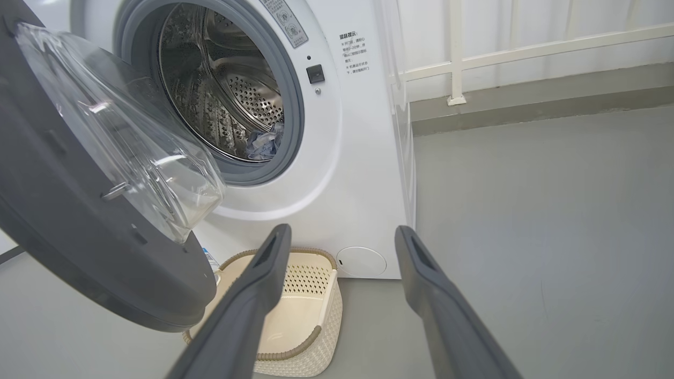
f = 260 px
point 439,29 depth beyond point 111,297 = 802 mm
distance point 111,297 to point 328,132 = 315 mm
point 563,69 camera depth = 1017 mm
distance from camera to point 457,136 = 1034 mm
